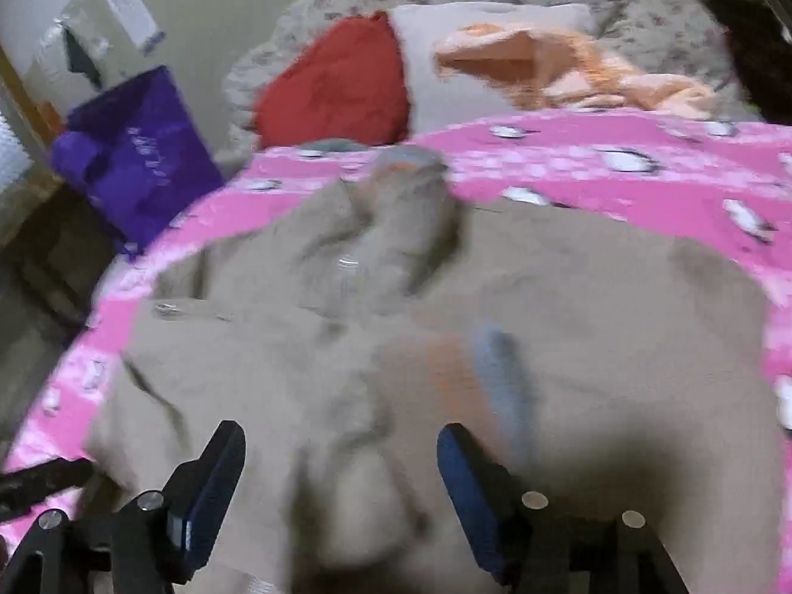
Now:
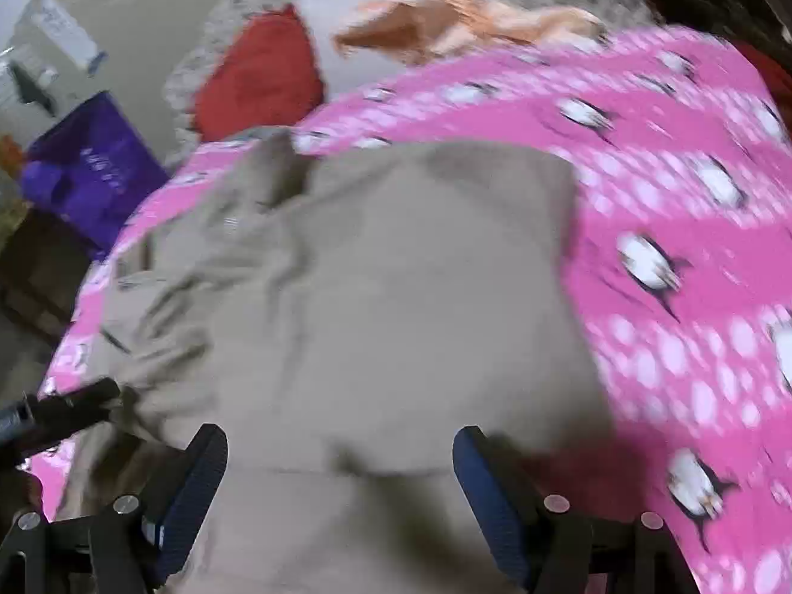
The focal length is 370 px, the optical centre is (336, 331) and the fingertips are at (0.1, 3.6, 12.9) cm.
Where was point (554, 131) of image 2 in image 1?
[726, 233]
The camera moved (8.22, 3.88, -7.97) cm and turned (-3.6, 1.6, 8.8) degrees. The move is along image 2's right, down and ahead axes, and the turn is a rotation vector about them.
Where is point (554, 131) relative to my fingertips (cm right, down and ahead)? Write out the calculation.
In image 1: (726, 233)
Lens distortion: too large to triangulate
Estimated depth ≈ 21.5 cm
Right of the camera ≈ 16.6 cm
Down from the camera ≈ -15.2 cm
From the fingertips = (right, down, depth) - fingertips = (16.6, -15.2, 21.5) - (0.1, 3.6, 12.9) = (16.5, -18.8, 8.6) cm
Between the fingers? no
